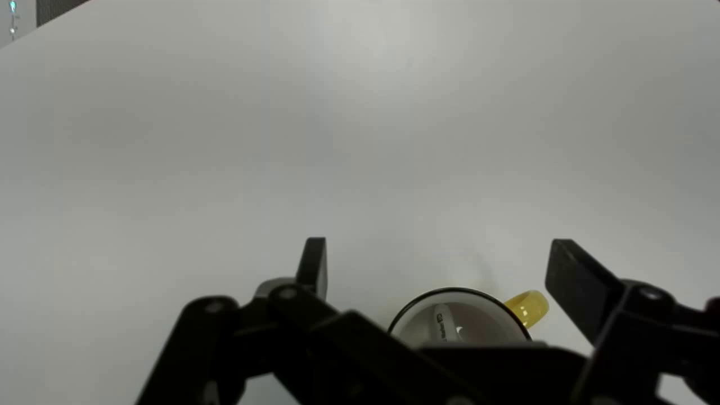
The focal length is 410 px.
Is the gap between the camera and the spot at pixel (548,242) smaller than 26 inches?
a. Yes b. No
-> a
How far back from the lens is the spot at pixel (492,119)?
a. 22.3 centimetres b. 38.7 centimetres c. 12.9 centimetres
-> b
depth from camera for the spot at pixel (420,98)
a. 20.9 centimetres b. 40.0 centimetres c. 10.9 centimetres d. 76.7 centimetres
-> b
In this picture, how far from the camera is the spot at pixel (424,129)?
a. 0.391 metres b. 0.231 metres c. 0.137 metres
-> a
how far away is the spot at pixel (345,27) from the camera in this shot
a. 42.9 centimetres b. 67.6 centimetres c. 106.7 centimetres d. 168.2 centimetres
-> a
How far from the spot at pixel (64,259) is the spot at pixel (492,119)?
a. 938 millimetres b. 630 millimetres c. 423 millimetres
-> c
